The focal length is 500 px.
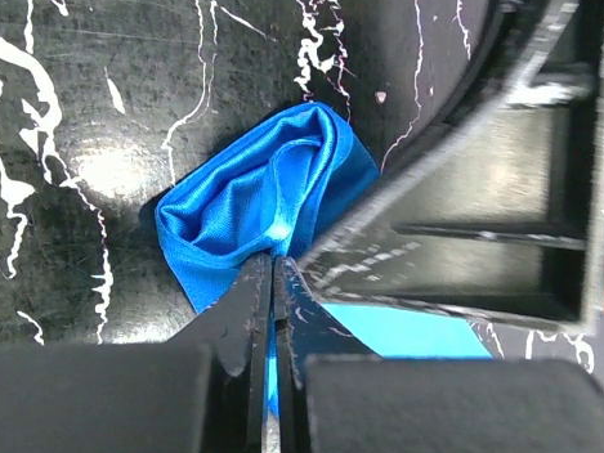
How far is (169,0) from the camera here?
150 millimetres

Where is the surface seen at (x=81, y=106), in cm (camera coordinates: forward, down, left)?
(14.2, -3.5, 6.4)

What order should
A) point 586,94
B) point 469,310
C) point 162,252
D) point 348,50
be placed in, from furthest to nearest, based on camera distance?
point 348,50
point 162,252
point 469,310
point 586,94

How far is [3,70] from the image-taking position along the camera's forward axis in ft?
0.43

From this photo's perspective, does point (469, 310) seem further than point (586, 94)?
Yes

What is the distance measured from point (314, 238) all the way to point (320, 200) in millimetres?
13

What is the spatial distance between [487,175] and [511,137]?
1.1cm

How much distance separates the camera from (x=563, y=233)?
12.9 cm

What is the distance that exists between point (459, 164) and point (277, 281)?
0.06m

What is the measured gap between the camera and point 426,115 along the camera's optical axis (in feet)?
0.70

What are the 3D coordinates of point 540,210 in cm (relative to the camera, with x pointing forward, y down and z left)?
(13.4, -0.4, -6.3)

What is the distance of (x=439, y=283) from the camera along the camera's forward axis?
144mm

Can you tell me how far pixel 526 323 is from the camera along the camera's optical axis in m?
0.13

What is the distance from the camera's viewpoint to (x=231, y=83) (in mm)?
165

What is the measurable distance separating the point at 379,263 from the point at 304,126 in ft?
0.18

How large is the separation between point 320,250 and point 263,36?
7.7 centimetres

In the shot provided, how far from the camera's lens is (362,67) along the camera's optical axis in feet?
0.63

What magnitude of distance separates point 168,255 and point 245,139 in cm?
4.6

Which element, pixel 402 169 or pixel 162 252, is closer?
pixel 402 169

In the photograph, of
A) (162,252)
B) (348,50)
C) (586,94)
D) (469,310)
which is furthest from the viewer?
(348,50)

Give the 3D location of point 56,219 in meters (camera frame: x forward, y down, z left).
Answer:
(0.144, -0.002, 0.072)

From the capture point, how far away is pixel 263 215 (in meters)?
0.15
